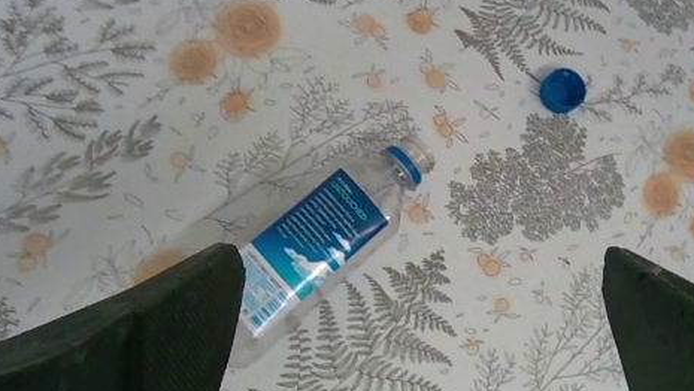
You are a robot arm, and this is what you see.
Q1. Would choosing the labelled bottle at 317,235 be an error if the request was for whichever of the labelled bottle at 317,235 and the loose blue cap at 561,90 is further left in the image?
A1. no

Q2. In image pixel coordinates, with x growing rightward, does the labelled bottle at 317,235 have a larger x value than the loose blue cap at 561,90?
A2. no

